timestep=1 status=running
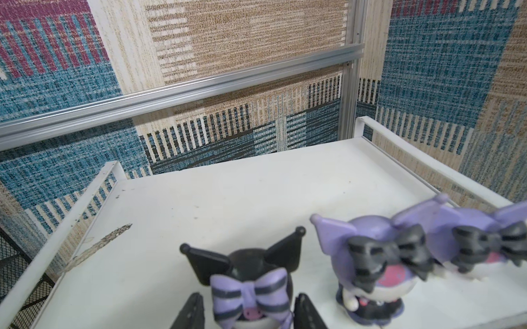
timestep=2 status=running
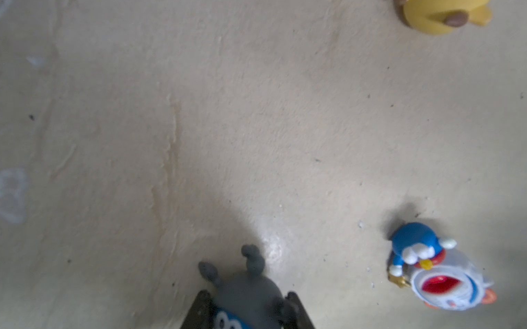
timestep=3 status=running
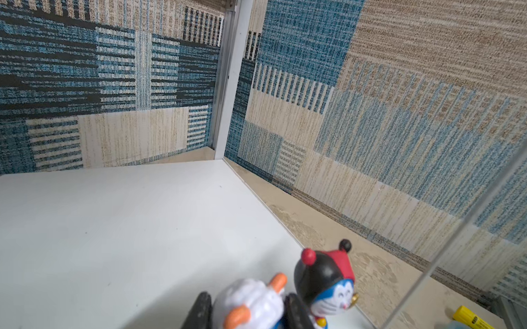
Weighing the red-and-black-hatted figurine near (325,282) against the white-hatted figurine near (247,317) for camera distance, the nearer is the white-hatted figurine.
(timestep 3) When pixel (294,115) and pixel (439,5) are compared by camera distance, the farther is pixel (294,115).
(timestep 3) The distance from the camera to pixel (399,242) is 52.6 centimetres.
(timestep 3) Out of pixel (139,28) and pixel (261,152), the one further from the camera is pixel (261,152).
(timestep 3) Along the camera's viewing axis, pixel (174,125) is 59.0 centimetres out.
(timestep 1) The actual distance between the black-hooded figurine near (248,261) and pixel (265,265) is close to 0.8 centimetres.
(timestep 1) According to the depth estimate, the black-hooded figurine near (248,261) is 9.2 centimetres from the camera.
